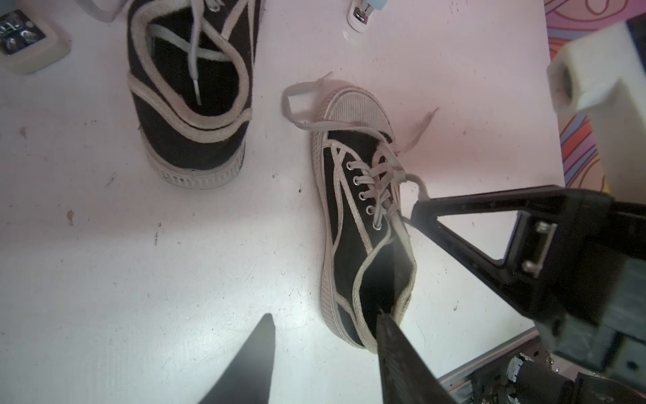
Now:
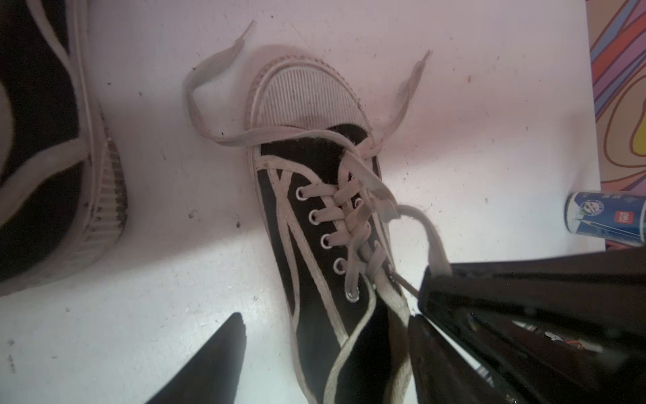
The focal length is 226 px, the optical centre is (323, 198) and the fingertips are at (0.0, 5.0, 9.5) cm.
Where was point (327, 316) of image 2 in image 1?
[359, 236]
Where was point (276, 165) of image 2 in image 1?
[337, 145]
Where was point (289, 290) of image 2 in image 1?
[334, 223]
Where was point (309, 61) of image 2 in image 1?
[362, 90]
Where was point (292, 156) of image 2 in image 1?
[346, 143]
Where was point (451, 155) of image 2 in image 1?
[448, 182]
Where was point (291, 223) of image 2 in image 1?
[342, 180]
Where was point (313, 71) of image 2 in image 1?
[364, 96]
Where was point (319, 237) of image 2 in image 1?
[357, 193]
